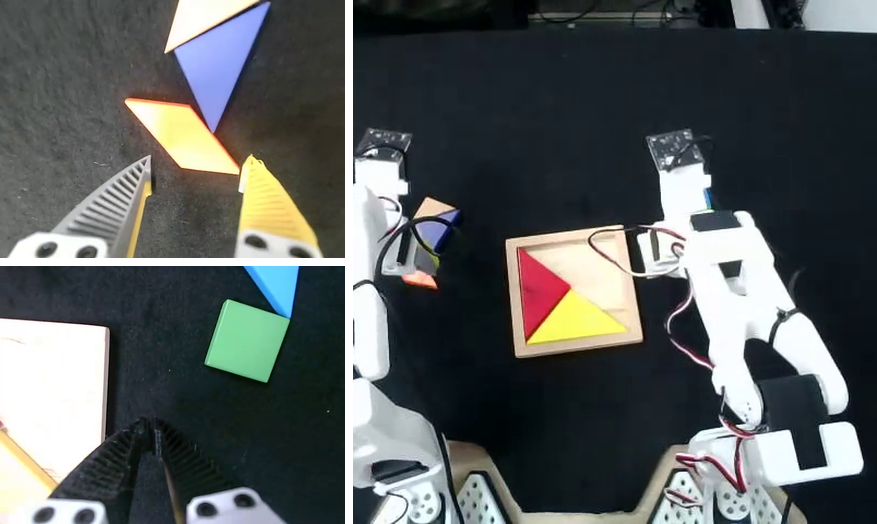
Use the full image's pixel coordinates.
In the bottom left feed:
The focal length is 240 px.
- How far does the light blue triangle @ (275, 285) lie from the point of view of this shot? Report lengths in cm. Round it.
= 12
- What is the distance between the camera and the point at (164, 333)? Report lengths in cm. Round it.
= 14
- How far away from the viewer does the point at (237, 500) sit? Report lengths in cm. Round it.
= 8
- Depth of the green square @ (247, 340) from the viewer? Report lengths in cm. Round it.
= 13
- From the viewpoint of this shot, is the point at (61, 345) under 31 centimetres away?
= Yes.
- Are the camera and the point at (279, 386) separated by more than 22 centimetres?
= No.
